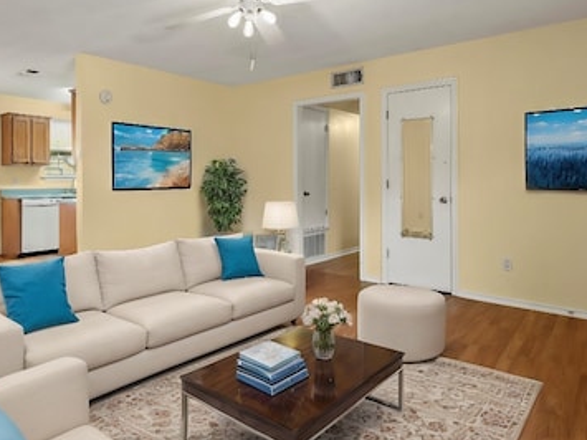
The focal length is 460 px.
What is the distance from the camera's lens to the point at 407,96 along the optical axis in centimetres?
527

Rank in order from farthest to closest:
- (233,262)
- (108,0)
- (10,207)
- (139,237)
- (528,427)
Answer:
(10,207) → (139,237) → (233,262) → (108,0) → (528,427)

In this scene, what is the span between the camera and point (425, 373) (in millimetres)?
3250

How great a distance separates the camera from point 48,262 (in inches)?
105

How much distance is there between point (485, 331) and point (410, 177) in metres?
1.84

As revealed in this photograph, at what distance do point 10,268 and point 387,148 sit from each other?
4.12 m

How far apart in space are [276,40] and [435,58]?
175 centimetres

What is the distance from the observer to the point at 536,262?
4.81m

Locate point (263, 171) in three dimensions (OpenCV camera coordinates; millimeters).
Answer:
(-456, -704, 6509)

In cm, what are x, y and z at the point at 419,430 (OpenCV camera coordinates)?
(59, 103, 257)

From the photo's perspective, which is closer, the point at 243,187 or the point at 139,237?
the point at 139,237

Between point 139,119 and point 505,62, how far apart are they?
387 centimetres

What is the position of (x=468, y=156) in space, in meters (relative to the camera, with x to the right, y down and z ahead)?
(1.73, -0.68, 5.03)

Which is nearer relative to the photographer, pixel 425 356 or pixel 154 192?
pixel 425 356

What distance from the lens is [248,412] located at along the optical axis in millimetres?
1962

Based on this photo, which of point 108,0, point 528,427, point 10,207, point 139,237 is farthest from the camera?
point 10,207

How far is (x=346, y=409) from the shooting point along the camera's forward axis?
84.9 inches

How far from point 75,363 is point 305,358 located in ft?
3.91

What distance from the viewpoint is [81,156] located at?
4.57m

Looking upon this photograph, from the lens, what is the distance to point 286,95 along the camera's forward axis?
616cm

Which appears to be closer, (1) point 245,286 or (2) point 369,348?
(2) point 369,348

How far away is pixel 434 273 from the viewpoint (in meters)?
5.34

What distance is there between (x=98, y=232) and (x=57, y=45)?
201 centimetres
